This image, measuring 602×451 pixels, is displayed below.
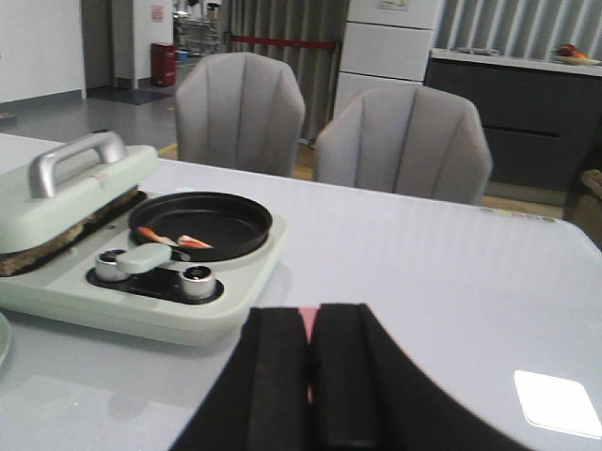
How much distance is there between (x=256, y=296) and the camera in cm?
46.3

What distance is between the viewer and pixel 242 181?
2.954 feet

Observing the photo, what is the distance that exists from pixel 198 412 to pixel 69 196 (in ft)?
1.42

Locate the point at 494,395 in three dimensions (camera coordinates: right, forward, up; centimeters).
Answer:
(18.1, 43.1, -16.7)

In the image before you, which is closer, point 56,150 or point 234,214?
point 56,150

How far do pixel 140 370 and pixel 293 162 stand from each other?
1399mm

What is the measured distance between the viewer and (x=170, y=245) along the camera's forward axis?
1.547 ft

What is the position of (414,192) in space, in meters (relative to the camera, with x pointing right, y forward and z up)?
(0.334, 1.335, 0.065)

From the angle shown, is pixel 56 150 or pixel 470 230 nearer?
pixel 56 150

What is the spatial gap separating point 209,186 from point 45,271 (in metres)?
0.44

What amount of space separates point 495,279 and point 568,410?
23.2cm

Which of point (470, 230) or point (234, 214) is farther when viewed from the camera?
point (470, 230)

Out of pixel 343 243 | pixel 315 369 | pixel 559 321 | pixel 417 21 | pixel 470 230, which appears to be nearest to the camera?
pixel 315 369

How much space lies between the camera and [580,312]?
57.7 centimetres

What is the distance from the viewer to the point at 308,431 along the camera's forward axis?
0.07 metres

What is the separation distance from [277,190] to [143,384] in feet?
1.70

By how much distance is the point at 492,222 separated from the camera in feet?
2.72

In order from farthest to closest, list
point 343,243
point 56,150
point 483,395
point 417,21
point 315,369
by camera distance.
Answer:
point 417,21
point 343,243
point 56,150
point 483,395
point 315,369

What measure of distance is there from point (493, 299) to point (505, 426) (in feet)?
0.71

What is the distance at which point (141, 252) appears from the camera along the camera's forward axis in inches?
16.53

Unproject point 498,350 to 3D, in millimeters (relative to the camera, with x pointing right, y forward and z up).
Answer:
(211, 493, -144)

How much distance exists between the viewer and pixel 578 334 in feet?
1.74

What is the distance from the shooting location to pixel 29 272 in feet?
1.44
